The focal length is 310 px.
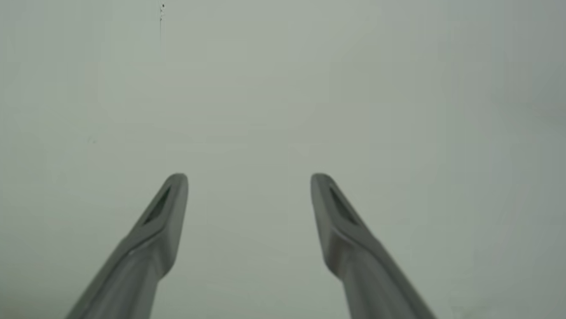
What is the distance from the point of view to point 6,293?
56.7cm

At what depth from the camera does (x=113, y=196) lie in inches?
22.01

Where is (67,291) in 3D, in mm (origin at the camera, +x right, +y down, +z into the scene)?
(-433, 268, 564)

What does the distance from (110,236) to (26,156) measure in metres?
0.240

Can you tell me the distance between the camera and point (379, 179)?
56.2cm

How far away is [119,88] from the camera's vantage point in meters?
0.556

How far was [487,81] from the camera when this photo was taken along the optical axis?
0.545m

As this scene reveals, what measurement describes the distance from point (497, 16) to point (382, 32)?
184 mm

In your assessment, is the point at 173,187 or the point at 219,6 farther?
the point at 219,6

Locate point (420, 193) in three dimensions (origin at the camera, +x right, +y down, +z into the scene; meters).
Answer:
(0.235, 0.058, 0.562)

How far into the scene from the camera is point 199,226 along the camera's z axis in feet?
1.836

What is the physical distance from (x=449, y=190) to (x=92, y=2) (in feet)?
2.418

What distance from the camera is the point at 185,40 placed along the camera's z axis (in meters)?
0.551

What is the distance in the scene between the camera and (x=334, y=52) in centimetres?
54.6

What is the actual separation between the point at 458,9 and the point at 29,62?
0.793m

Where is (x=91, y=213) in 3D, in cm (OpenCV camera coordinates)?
(-37.3, 10.5, 56.0)

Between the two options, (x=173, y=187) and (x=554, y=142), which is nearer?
(x=173, y=187)

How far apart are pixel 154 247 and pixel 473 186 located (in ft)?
1.982

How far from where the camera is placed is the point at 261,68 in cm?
55.2

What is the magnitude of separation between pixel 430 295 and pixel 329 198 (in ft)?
1.869
